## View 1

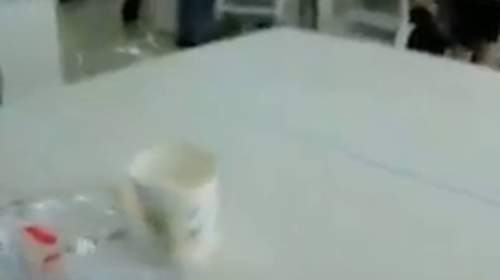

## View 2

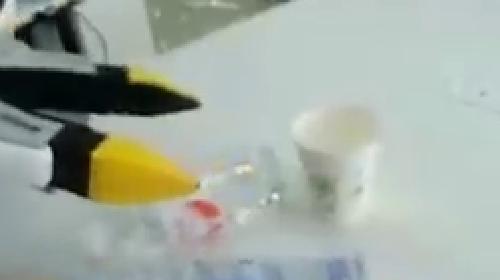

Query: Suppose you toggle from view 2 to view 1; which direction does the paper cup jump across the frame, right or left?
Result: Left.
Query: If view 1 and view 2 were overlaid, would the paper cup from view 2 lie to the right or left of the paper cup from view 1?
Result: Right.
